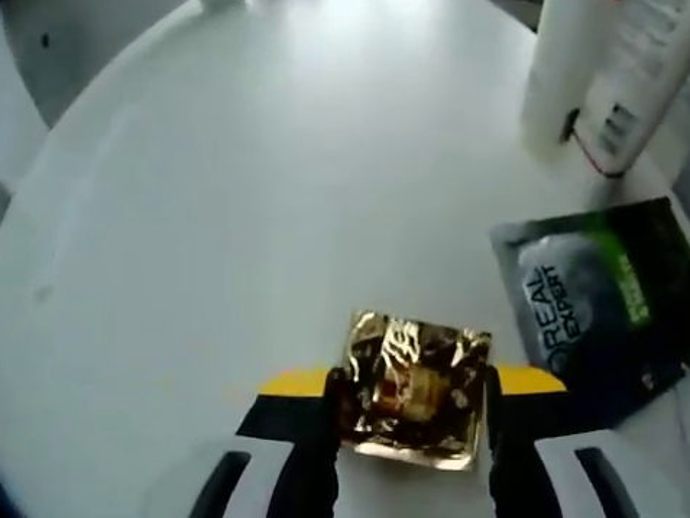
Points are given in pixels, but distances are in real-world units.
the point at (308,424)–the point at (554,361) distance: 11 centimeters
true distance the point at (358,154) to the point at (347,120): 4 centimeters
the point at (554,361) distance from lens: 11 centimeters
